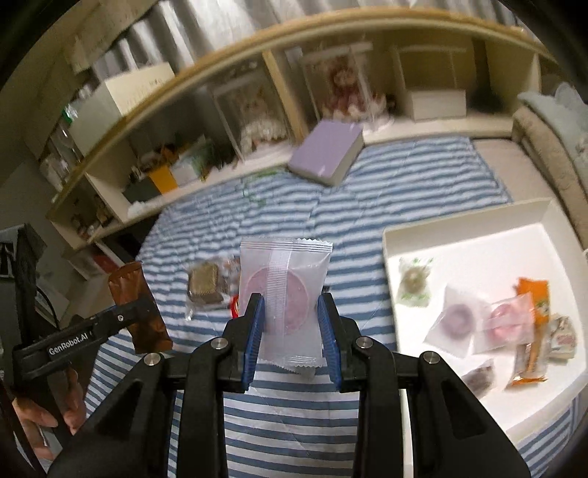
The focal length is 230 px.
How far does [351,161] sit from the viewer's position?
38.8cm

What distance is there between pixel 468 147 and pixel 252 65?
0.473 metres

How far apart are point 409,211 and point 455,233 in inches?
3.12

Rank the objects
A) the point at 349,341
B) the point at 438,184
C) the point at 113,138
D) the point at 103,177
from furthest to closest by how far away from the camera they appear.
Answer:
the point at 103,177
the point at 113,138
the point at 438,184
the point at 349,341

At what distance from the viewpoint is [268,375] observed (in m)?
0.223

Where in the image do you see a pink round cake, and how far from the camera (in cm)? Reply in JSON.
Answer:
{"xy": [285, 291], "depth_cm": 13.1}

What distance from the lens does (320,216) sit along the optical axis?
0.339m

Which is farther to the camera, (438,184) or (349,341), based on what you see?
(438,184)

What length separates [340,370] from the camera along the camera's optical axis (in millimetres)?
64

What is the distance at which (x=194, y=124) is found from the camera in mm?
658

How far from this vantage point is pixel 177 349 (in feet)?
0.887

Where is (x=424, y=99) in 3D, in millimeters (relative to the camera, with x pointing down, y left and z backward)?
(-329, -312, -383)

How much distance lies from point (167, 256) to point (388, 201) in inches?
16.24

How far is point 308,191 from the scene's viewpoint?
1.255 feet

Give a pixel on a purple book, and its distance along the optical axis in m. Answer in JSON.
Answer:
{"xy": [327, 153], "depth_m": 0.379}

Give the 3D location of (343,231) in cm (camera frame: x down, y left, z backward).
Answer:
(-1.3, -7.4, -31.1)

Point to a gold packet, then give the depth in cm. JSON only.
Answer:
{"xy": [204, 285], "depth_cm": 29.7}

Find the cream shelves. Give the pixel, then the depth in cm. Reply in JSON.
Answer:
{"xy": [279, 85], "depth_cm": 34.8}

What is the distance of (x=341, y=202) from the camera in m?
0.345

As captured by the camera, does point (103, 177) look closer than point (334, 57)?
No

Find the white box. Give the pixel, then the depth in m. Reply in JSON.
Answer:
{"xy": [474, 243], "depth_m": 0.227}

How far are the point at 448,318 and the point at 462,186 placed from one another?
0.726ft
